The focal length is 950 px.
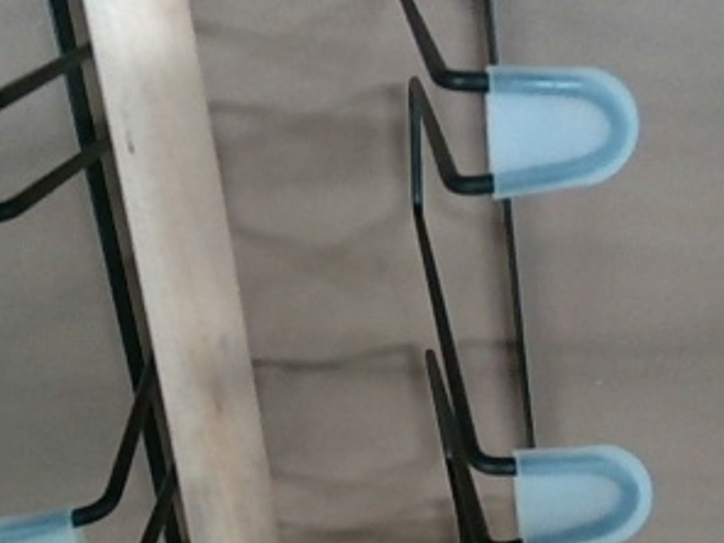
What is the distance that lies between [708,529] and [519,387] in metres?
0.091

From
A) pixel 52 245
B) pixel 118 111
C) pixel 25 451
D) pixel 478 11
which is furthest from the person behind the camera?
pixel 25 451

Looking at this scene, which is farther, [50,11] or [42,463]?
[42,463]

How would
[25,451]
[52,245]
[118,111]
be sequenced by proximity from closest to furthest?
1. [118,111]
2. [52,245]
3. [25,451]

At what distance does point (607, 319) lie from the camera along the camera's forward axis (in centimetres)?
31.8

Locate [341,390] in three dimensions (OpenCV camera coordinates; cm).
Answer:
(-0.7, 4.1, 32.7)

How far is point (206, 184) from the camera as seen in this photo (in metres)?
0.129

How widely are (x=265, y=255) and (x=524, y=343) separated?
0.092 metres

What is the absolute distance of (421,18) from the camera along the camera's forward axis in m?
0.286

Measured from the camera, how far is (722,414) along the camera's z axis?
1.077 ft

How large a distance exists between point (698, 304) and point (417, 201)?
0.101m

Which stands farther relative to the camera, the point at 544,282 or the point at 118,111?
the point at 544,282

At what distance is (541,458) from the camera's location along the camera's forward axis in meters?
0.174

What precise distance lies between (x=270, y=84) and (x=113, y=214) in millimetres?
67

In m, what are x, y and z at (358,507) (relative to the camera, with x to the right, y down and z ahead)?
(-0.001, 0.084, 0.342)

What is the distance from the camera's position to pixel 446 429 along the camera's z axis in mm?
326

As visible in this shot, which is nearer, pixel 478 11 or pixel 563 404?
pixel 478 11

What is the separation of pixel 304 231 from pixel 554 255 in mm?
82

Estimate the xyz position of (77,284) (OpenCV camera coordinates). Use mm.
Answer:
(-95, 4, 317)

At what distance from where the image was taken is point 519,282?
12.32 inches

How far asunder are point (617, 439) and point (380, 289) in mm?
100

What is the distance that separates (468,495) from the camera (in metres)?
0.332

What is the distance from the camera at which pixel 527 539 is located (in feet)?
0.578
